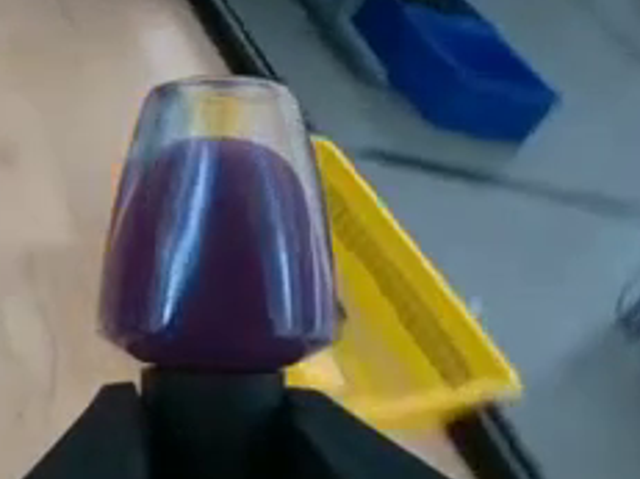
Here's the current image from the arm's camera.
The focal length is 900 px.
**How far does the camera sit from the spot at pixel column 624, row 40? Write numbers in words.**
five hundred fifty-seven centimetres

**So how far away from us is the purple nail polish bottle at column 214, row 242 in this picture? Write numbers in words.**
nine centimetres

**depth from camera for the spot at pixel column 386, row 411
Write numbers in words.**
thirty-three centimetres

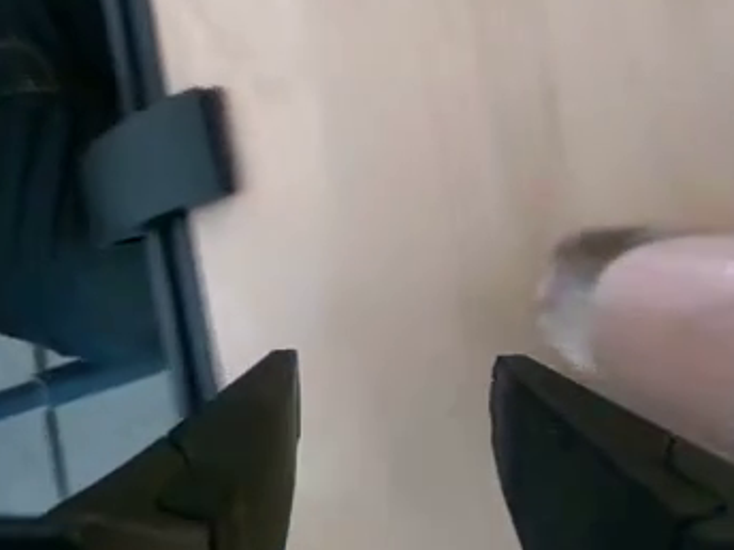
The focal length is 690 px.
**How far does the camera sit from the pale pink bottle at column 685, row 333? Write numbers in words.**
ten centimetres

**So how far away from us is the spot at pixel column 374, row 94 in this picture? Write numbers in words.**
thirteen centimetres

**depth from camera for the spot at pixel column 560, row 519
Write numbers in words.**
eight centimetres

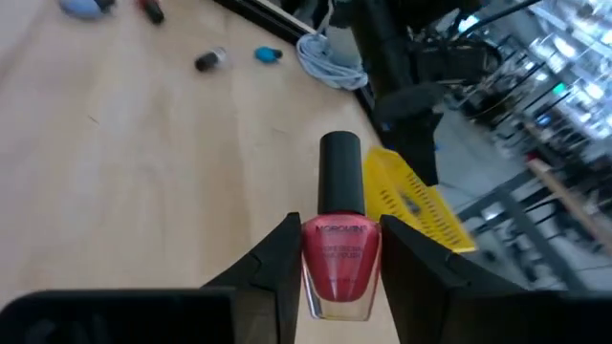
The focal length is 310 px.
**How far does the camera sit from the red nail polish bottle at column 340, row 260? Write numbers in words.**
nine centimetres

**So how far away from us is the spot at pixel column 592, row 87 in this picture? Write numbers in words.**
four hundred forty-six centimetres

**depth from camera for the spot at pixel column 280, row 185
Write numbers in words.**
thirty-three centimetres

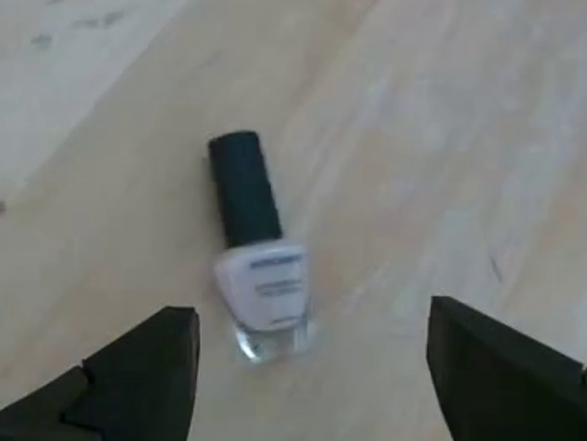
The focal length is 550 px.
**How far does the camera sit from the nail polish bottle at column 256, row 255? Write numbers in words.**
fifteen centimetres

**So how far away from us is the spot at pixel column 118, row 433 in this picture? Write numbers in words.**
six centimetres

**depth from camera for the spot at pixel column 532, row 17
Write numbers in words.**
twenty-one centimetres

